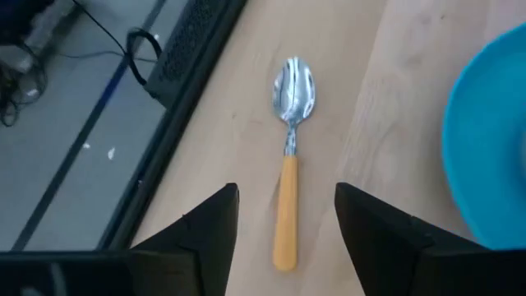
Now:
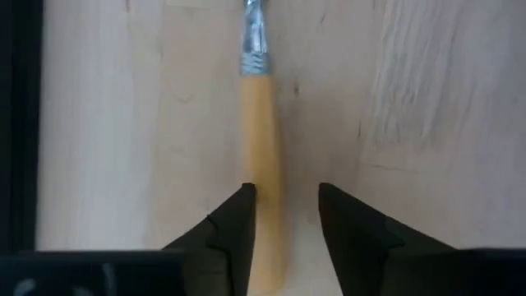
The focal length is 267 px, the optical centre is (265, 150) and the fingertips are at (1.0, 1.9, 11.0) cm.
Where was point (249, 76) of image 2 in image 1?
[287, 155]
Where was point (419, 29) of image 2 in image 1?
[360, 148]
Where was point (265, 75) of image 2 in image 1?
[294, 155]
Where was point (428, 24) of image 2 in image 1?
[364, 147]
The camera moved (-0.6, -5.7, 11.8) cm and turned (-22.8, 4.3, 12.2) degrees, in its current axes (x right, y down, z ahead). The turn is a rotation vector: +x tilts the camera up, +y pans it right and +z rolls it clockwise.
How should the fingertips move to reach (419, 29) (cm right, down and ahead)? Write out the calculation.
Same point in image 1: (360, 148)
Lens distortion: small
With the camera's turn undone = (360, 148) rotated by (22.8, -4.3, -12.2) degrees = (332, 17)
Shift in x = 332 − 419 = -87 px
Pixels from centre = 332 − 265 = 67 px
Depth = (focal length × move right − pixels from centre × move ahead) ÷ shift = (267 × (-0.6) − 67 × 11.8) ÷ (-87) = (-160.2 − 790.6) ÷ (-87) = -950.8 ÷ (-87) = 10.9 cm
Right of the camera = (x − centre x) × depth ÷ focal length = (419 − 265) × 10.9 ÷ 267 = 6.3 cm
Down from the camera = (y − centre y) × depth ÷ focal length = (29 − 150) × 10.9 ÷ 267 = -4.9 cm
Offset = (right, down, depth) − fingertips = (6.3, -4.9, 10.9) − (1.0, 1.9, 11.0) = (5.3, -6.8, -0.1) cm
Between the fingers? no
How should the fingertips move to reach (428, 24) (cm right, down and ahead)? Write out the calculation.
Same point in image 1: (364, 147)
Lens distortion: small
With the camera's turn undone = (364, 147) rotated by (22.8, -4.3, -12.2) degrees = (336, 15)
Shift in x = 336 − 428 = -92 px
Pixels from centre = 336 − 265 = 71 px
Depth = (focal length × move right − pixels from centre × move ahead) ÷ shift = (267 × (-0.6) − 71 × 11.8) ÷ (-92) = (-160.2 − 837.8) ÷ (-92) = -998 ÷ (-92) = 10.8 cm
Right of the camera = (x − centre x) × depth ÷ focal length = (428 − 265) × 10.8 ÷ 267 = 6.6 cm
Down from the camera = (y − centre y) × depth ÷ focal length = (24 − 150) × 10.8 ÷ 267 = -5.1 cm
Offset = (right, down, depth) − fingertips = (6.6, -5.1, 10.8) − (1.0, 1.9, 11.0) = (5.6, -7.0, -0.2) cm
Between the fingers? no
